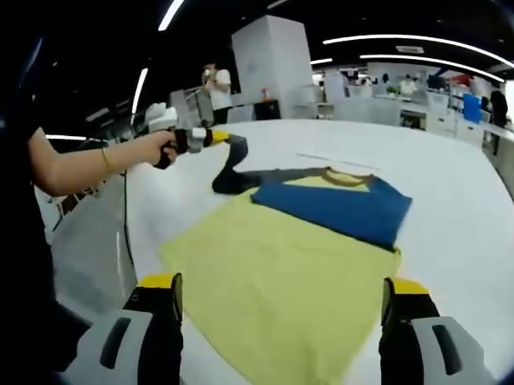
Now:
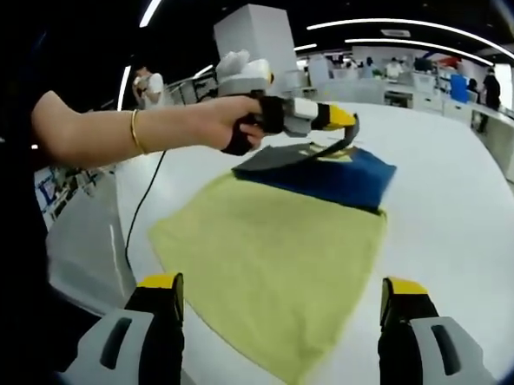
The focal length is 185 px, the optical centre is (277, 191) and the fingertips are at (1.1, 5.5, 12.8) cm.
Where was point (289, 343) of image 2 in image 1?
[297, 374]
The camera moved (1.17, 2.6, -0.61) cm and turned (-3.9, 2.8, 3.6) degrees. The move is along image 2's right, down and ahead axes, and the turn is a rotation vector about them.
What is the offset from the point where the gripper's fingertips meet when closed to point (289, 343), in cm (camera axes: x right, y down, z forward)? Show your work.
In image 1: (297, 374)
Lens distortion: too large to triangulate
Depth by eye ~ 13.0 cm
Right of the camera ~ 1.1 cm
Down from the camera ~ 14.3 cm
Offset = (right, down, depth) - fingertips = (1.1, 14.3, 13.0) - (1.1, 5.5, 12.8) = (0.0, 8.8, 0.2) cm
Between the fingers? no
